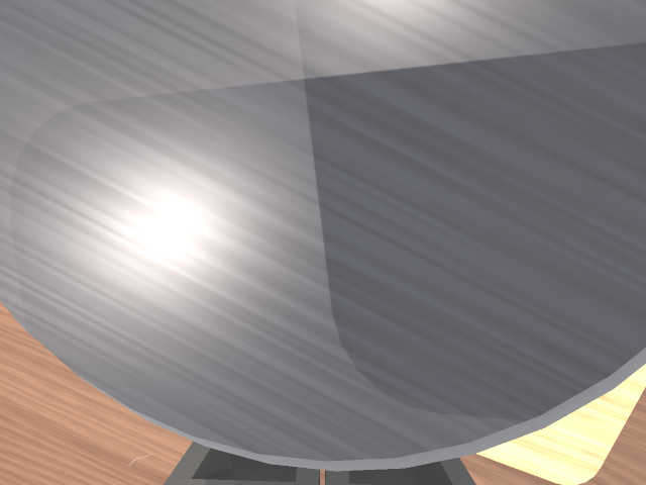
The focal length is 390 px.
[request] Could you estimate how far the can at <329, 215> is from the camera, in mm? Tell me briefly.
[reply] The can at <329, 215> has a depth from the camera of 19 millimeters.
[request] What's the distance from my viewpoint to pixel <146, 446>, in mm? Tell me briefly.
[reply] Pixel <146, 446> sits 184 millimeters from the camera.
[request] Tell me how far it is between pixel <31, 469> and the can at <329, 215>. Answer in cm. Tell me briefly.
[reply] Measured in 3D, the distance from pixel <31, 469> to the can at <329, 215> is 25.5 centimeters.
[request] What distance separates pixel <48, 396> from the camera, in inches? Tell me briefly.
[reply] Pixel <48, 396> is at a depth of 7.3 inches.
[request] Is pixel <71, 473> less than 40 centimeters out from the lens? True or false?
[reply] True
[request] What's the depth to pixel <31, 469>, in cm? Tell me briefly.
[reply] In this image, the depth of pixel <31, 469> is roughly 19.4 centimeters.
